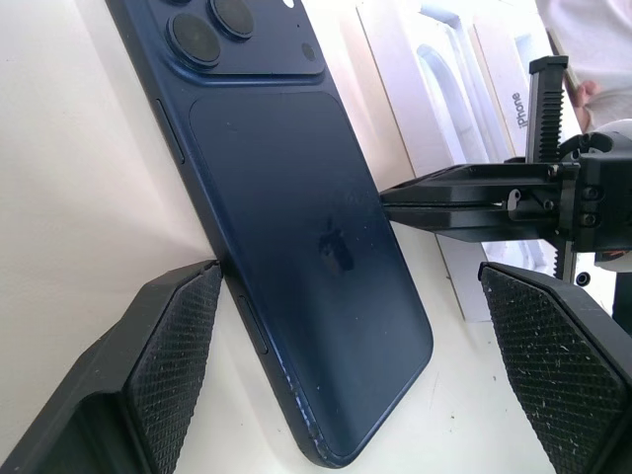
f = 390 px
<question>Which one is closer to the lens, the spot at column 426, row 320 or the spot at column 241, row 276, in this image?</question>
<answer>The spot at column 241, row 276, it seems.</answer>
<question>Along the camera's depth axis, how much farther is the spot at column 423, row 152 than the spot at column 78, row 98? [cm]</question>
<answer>My estimate is 10.5 centimetres.</answer>
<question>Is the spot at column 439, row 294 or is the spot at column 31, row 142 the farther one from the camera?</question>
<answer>That's the spot at column 439, row 294.</answer>
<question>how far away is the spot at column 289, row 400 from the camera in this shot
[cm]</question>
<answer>Roughly 10.4 centimetres from the viewpoint.</answer>
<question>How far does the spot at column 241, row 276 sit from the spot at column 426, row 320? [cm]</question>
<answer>About 8.5 centimetres, straight-line.</answer>
